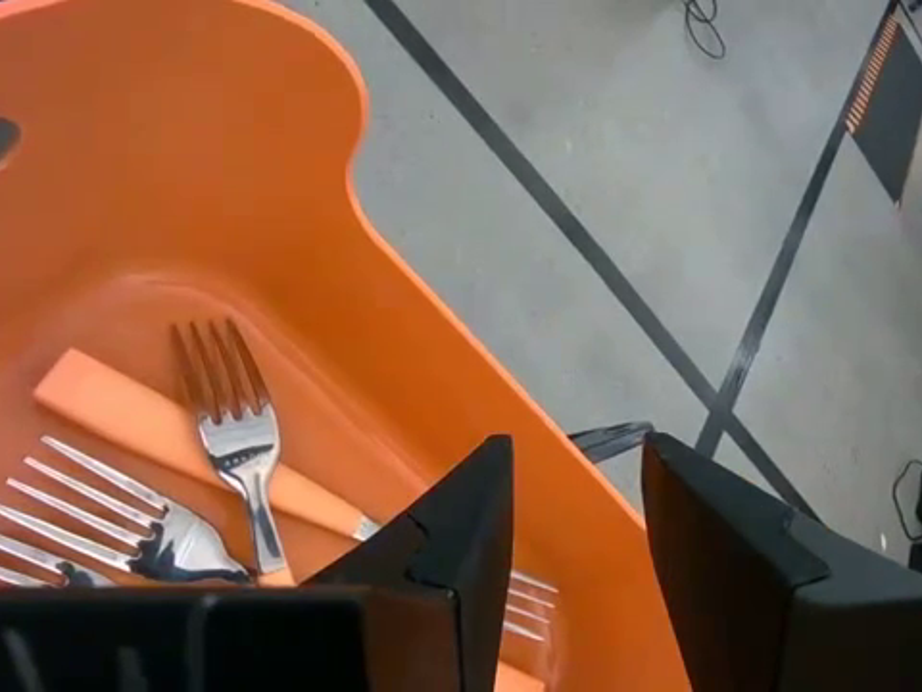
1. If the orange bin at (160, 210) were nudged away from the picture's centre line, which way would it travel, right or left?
left
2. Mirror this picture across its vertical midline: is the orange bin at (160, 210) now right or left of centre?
right
